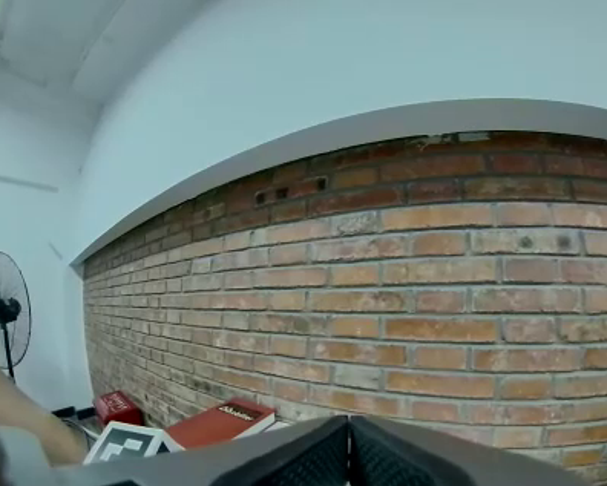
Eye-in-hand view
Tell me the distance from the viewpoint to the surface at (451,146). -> Roughly 433 millimetres.
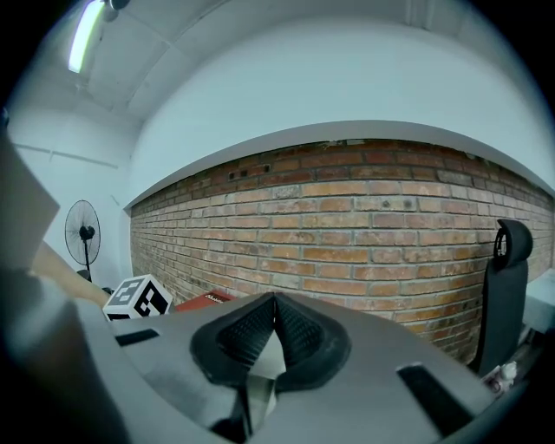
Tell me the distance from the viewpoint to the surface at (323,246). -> Roughly 432 millimetres.
